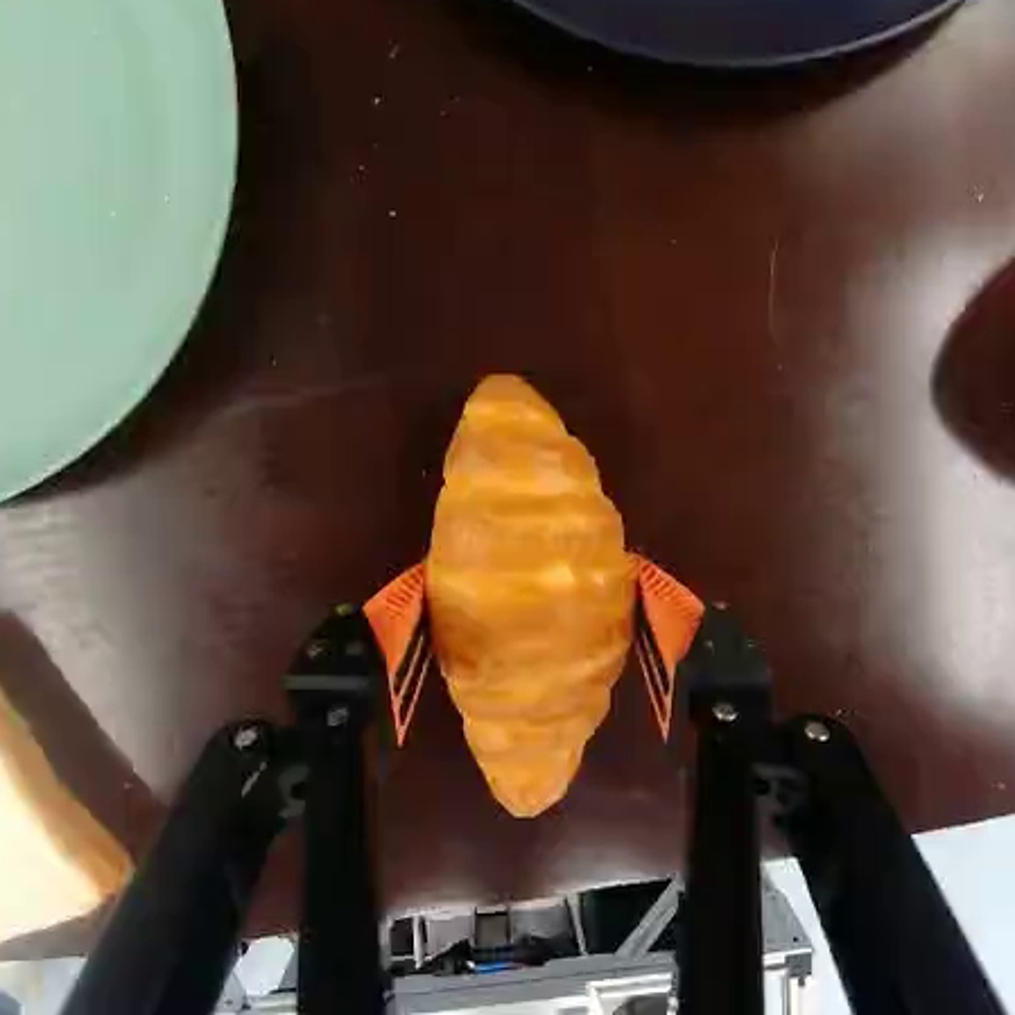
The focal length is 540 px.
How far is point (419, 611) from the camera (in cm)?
16.4
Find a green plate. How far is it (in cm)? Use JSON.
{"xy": [12, 98], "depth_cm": 16.3}
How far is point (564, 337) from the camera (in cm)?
18.5
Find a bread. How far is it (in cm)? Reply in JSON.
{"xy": [530, 573], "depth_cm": 14.9}
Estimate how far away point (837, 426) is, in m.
0.189
